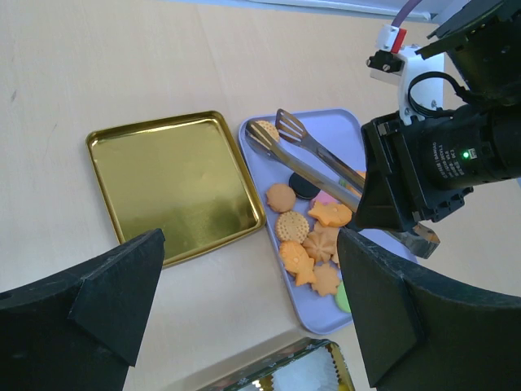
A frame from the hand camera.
From the camera's viewpoint, on which side of the gold lid is the cookies not located: left or right?
Answer: Left
With the least rotation, the arm should get the gold lid off the edge of the image. Should the camera yaw left or right?
Answer: Right
Between the tray at column 342, row 134 and the image centre, which has the smaller pixel x-coordinate, the object or the centre?
Answer: The centre
If the photo were read like a map with north at the top, which of the cookies or the gold lid would be further south?
Answer: The cookies
